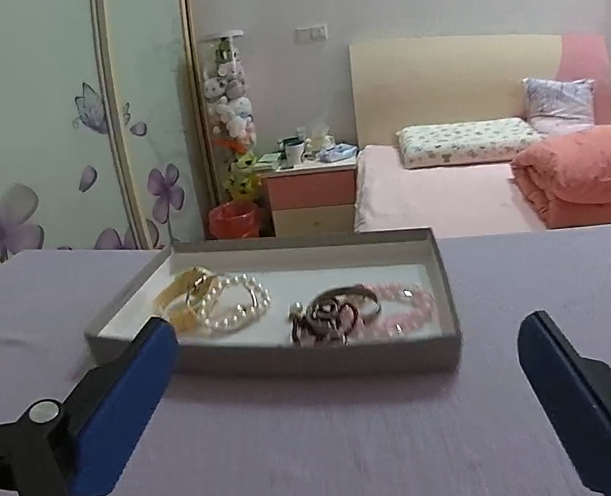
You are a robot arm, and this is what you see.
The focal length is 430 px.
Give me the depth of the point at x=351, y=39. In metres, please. 2.08 m
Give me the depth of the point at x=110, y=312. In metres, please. 0.41 m
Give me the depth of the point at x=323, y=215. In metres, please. 2.14 m
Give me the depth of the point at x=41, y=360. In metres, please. 0.38 m
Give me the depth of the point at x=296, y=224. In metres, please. 2.18 m
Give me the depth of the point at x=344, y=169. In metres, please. 2.02 m
